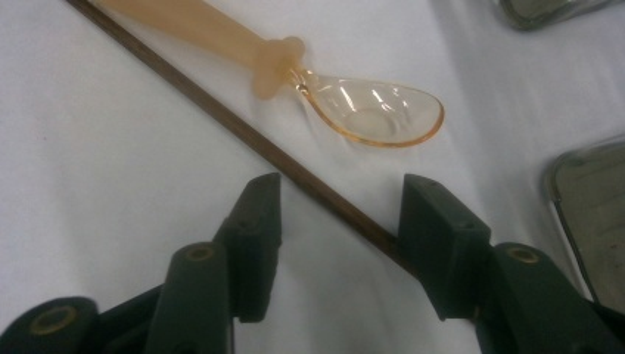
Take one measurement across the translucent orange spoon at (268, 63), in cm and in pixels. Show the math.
True span ≈ 2.2 cm
Edge pixels: (255, 95), (279, 39)
Apparent span = sqrt((279 - 255)^2 + (95 - 39)^2) = 61 px
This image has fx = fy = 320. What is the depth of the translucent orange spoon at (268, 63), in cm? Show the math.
Distance = focal length * true span / apparent span = 320 * 2.2 / 61 = 11.5 cm
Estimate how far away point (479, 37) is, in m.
0.12
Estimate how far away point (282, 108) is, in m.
0.11
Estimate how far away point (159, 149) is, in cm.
11.2
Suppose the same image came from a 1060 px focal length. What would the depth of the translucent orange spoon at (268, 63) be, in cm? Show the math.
Distance = focal length * true span / apparent span = 1060 * 2.2 / 61 = 38.2 cm
